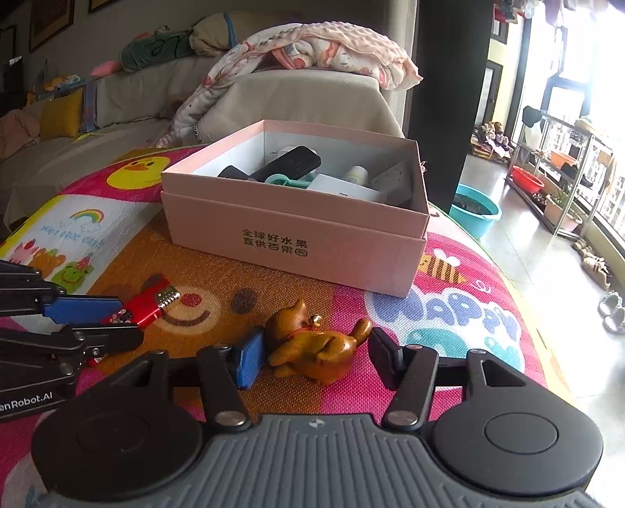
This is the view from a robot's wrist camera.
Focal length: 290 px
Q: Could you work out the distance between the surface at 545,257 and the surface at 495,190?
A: 0.84 m
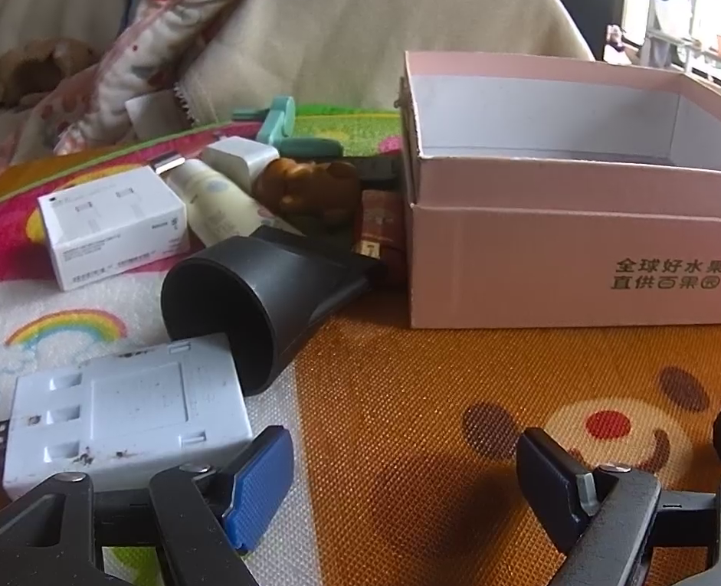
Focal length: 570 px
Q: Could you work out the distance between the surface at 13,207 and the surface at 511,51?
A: 0.41 m
